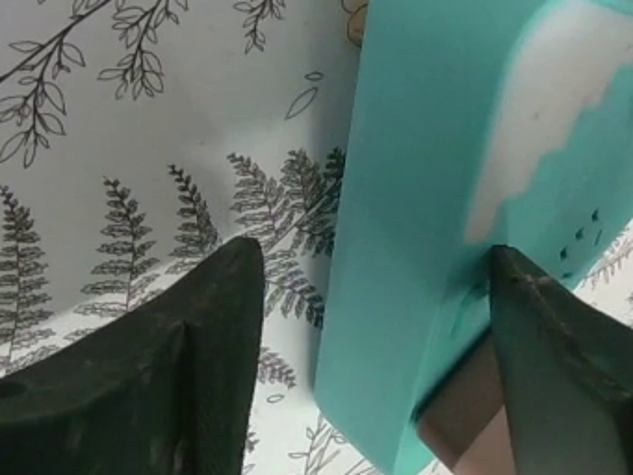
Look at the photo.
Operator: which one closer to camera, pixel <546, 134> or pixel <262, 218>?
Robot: Should be pixel <546, 134>.
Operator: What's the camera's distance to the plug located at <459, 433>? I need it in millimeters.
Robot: 161 millimeters, roughly.
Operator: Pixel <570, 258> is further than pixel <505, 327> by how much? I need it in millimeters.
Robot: Roughly 43 millimeters farther from the camera.
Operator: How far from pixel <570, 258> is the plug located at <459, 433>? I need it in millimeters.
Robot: Straight line: 52 millimeters.
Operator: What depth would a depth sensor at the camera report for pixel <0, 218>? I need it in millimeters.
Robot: Approximately 129 millimeters.
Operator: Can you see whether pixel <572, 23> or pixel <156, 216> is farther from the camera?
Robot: Pixel <156, 216> is farther.
